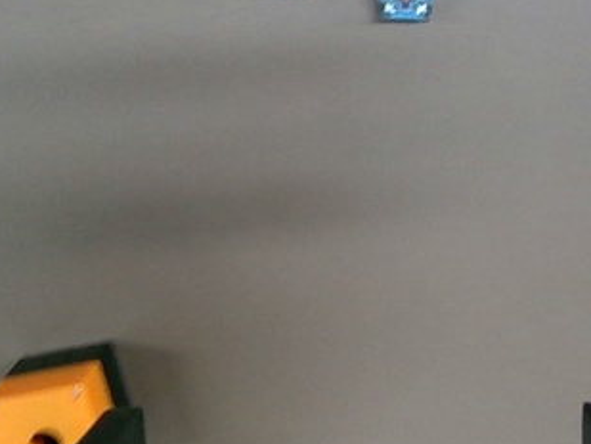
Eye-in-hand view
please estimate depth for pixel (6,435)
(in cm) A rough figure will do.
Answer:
55 centimetres.
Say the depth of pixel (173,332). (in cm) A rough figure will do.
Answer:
I'd say 59 centimetres.
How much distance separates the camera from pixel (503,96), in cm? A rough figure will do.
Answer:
Pixel (503,96) sits about 51 centimetres away.
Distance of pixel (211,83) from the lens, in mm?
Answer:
Close to 525 millimetres.
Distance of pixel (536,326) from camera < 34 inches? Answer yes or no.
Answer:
Yes
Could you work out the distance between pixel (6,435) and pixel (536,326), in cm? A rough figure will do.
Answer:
Somewhere around 39 centimetres.
